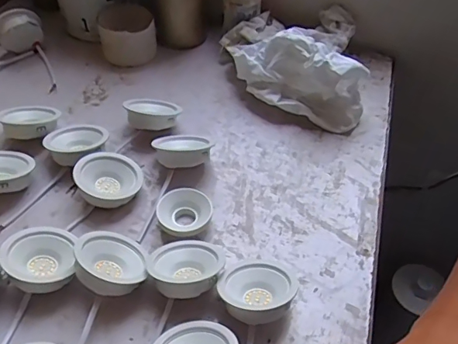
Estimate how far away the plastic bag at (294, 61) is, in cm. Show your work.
Endpoints: (235, 70), (369, 70)
Actual size ≈ 18.9 cm
Apparent size = 369 - 235 = 134 px
Focal length ≈ 460 px
Depth = focal length * actual size / apparent size = 460 * 18.9 / 134 = 64.9 cm
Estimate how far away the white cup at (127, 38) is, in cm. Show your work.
Endpoints: (127, 3), (127, 66)
Actual size ≈ 9.4 cm
Apparent size = 66 - 3 = 63 px
Depth = focal length * actual size / apparent size = 460 * 9.4 / 63 = 68.6 cm
